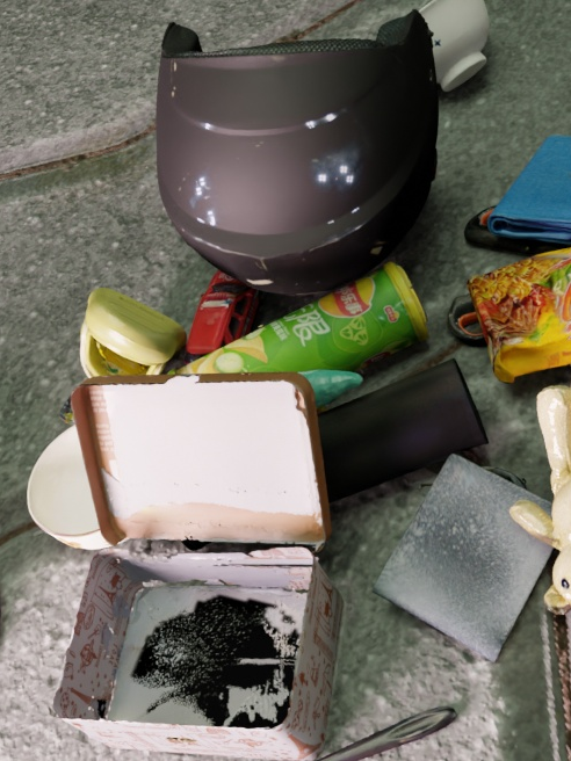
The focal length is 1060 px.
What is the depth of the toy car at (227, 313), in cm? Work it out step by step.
Edge pixels: (224, 273), (194, 357)
Actual size ≈ 8.0 cm
Size in the image = √((224 − 194)² + (357 − 273)²) = 89 px
Distance = focal length × actual size ÷ size in the image = 1060 × 8.0 ÷ 89 = 95.3 cm
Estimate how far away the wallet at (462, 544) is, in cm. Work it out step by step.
Edge pixels: (514, 483), (432, 627)
Actual size ≈ 11.6 cm
Size in the image = √((514 − 432)² + (627 − 483)²) = 166 px
Distance = focal length × actual size ÷ size in the image = 1060 × 11.6 ÷ 166 = 74.1 cm
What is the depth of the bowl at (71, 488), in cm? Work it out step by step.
Edge pixels: (62, 432), (97, 550)
Actual size ≈ 10.0 cm
Size in the image = √((97 − 62)² + (550 − 432)²) = 123 px
Distance = focal length × actual size ÷ size in the image = 1060 × 10.0 ÷ 123 = 86.2 cm
